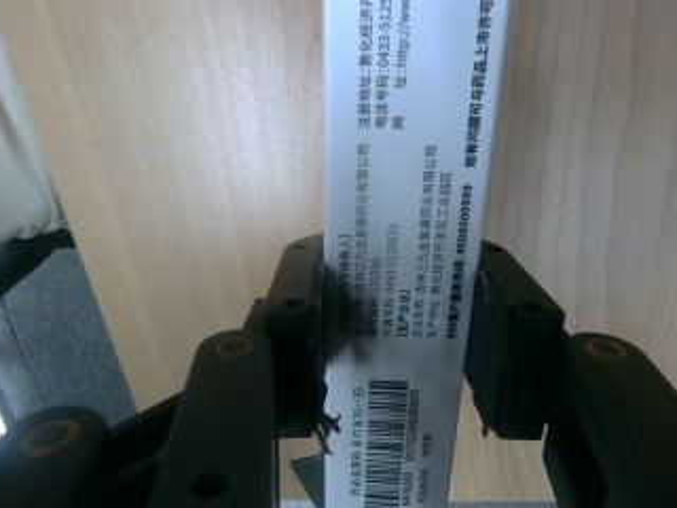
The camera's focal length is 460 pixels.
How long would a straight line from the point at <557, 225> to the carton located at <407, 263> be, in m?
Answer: 0.122 metres.
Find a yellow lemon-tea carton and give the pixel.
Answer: I can't spot any yellow lemon-tea carton.
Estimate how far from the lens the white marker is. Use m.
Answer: I can't spot any white marker.
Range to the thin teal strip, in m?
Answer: This image doesn't seem to have a thin teal strip in it.
